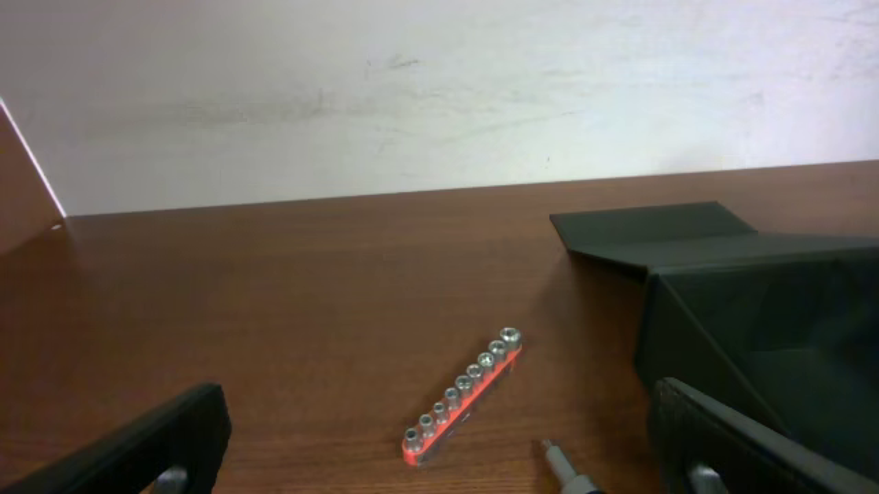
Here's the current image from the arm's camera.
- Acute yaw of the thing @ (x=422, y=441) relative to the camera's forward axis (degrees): 44°
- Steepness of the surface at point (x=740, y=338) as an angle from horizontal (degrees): 87°
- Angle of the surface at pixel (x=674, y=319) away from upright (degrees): 1°
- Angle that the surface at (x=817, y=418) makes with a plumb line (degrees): 89°
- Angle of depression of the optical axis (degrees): 31°
